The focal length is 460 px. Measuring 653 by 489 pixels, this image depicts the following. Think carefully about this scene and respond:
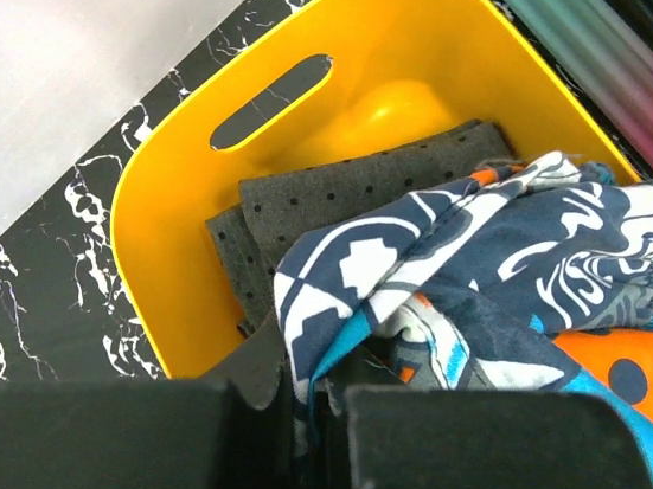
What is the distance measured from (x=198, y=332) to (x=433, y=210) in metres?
0.191

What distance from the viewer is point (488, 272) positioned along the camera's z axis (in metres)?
0.110

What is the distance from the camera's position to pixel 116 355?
1.178 feet

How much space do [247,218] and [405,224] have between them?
0.175 metres

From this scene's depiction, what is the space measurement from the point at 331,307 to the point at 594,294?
0.078 meters

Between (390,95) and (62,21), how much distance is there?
19.2 centimetres

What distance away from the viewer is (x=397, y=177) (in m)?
0.251

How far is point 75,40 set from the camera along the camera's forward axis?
267 mm

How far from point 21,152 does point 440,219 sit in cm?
32.6

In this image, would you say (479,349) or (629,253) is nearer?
(479,349)

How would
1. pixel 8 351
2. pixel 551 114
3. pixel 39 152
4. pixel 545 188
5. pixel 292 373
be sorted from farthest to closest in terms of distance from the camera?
pixel 8 351 → pixel 39 152 → pixel 551 114 → pixel 545 188 → pixel 292 373

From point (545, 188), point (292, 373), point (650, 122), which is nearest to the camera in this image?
point (292, 373)

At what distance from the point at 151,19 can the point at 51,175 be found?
156 millimetres

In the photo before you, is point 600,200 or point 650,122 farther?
point 650,122

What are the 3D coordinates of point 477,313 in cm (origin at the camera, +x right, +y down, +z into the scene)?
(3.3, 1.5, 10.2)

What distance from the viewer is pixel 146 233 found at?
0.241 metres

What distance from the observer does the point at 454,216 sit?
10.3 centimetres

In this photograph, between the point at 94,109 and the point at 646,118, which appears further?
the point at 94,109

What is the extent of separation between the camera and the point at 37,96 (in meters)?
0.283

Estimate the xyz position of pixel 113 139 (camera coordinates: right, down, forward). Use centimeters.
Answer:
(-16.9, -8.4, 35.9)

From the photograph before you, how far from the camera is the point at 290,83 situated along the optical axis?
329mm

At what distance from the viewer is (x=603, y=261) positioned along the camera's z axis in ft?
0.405

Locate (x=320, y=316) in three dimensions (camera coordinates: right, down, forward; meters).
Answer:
(-0.001, 0.013, 0.086)
